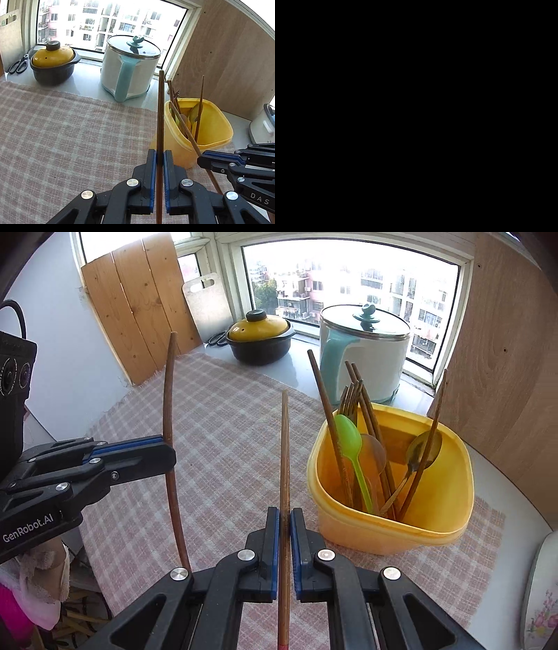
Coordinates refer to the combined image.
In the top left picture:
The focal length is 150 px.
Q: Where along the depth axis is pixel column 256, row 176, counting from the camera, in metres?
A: 0.094 metres.
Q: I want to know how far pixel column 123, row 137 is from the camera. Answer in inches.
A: 13.9 inches.
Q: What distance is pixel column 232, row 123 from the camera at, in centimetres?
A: 53.0 centimetres.
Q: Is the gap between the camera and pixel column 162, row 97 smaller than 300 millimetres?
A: Yes.
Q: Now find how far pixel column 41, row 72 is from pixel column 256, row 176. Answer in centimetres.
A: 51.3 centimetres.
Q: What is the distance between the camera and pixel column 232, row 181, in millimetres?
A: 108 millimetres.
